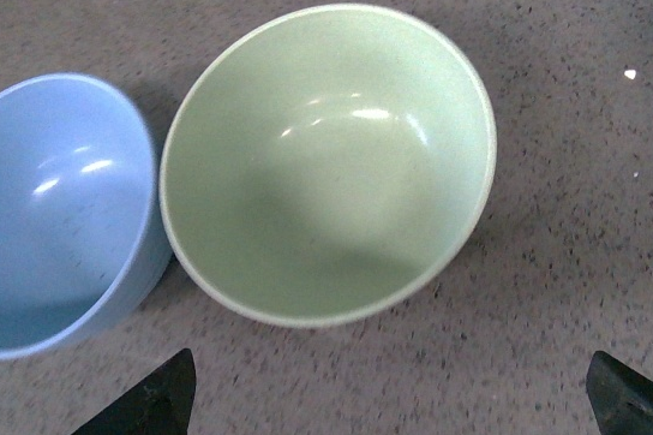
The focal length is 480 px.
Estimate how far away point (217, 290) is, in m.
0.179
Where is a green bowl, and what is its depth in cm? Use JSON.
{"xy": [328, 162], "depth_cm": 23.6}
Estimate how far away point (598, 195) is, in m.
0.207
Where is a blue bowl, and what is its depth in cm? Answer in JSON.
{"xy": [64, 246], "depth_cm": 26.3}
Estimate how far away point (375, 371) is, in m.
0.212
